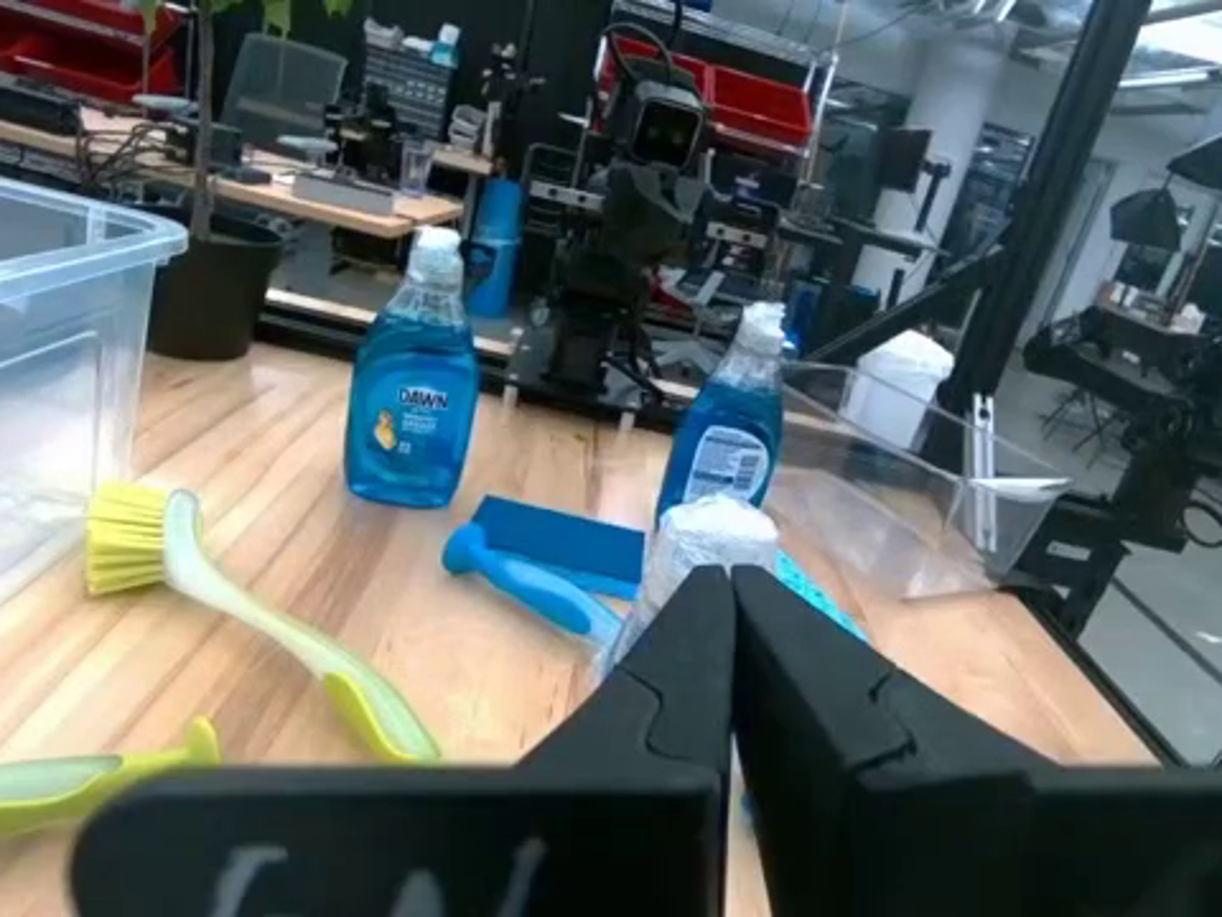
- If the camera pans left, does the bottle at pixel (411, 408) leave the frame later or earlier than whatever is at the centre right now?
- Later
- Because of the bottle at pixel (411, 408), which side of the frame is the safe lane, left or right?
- Right
